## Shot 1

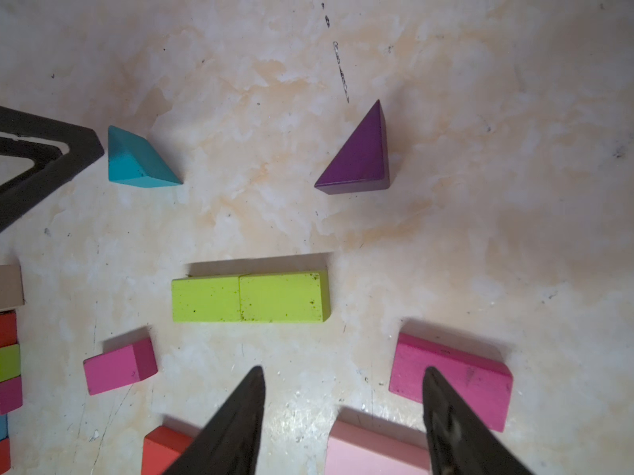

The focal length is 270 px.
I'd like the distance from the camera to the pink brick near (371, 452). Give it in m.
0.155 metres

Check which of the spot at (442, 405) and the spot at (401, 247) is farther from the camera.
the spot at (401, 247)

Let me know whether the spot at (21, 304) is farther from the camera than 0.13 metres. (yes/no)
yes

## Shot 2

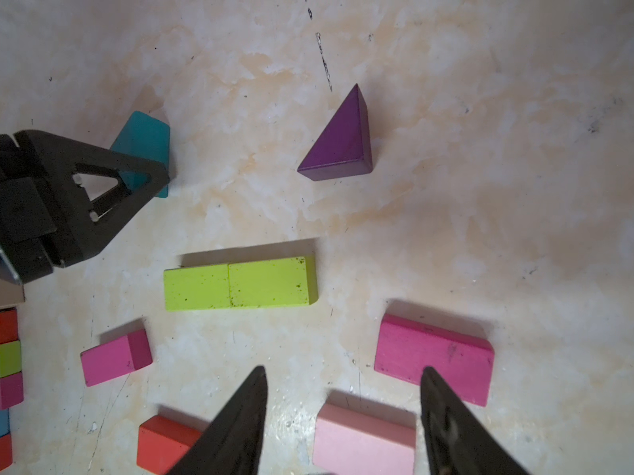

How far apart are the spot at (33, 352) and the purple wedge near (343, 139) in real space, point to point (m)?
0.375 metres

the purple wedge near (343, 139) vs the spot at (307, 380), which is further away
the spot at (307, 380)

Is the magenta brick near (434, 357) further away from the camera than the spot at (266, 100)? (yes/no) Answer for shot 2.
no

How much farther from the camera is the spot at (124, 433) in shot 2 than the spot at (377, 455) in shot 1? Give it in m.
0.097 metres

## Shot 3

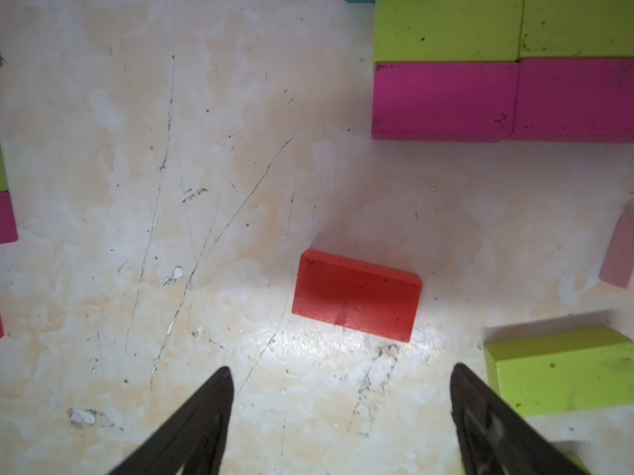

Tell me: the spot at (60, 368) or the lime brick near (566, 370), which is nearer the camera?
the lime brick near (566, 370)

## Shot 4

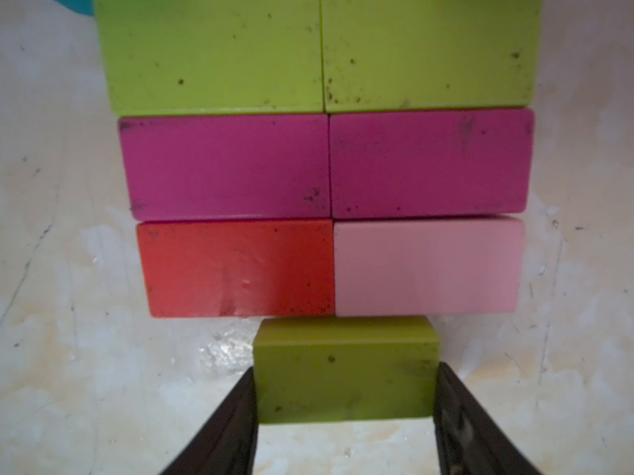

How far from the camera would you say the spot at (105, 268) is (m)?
0.106 metres

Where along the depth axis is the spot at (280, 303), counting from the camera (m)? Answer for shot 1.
0.177 metres

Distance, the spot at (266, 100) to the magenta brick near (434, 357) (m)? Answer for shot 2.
0.198 metres

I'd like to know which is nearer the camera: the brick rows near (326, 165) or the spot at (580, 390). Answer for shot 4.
the brick rows near (326, 165)

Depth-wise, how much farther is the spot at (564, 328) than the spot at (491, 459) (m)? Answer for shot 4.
0.039 metres

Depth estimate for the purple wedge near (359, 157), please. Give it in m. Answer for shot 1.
0.145 metres

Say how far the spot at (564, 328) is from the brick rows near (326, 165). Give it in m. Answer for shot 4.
0.113 metres

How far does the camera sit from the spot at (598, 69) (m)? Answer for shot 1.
0.128 metres

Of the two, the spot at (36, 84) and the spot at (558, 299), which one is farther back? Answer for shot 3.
the spot at (36, 84)

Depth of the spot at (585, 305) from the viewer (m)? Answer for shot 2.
0.129 metres

